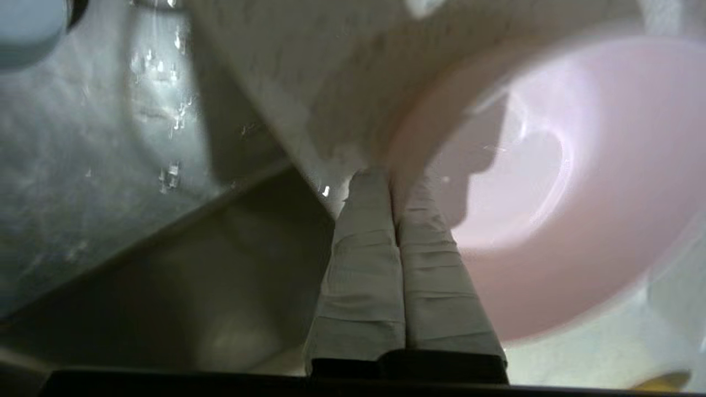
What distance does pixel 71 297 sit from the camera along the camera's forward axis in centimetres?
37.8

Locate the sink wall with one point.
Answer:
[166, 110]

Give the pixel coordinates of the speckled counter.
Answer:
(309, 72)

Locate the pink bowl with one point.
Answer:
(551, 193)

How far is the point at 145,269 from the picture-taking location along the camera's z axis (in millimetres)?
373
